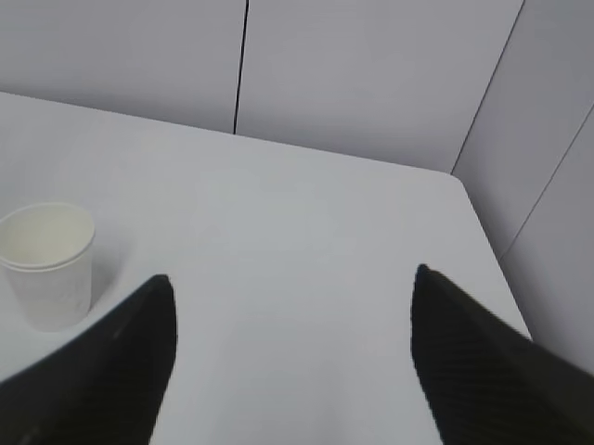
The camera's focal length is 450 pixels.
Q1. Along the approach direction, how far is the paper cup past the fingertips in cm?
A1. approximately 25 cm

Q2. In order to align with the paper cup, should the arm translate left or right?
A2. left

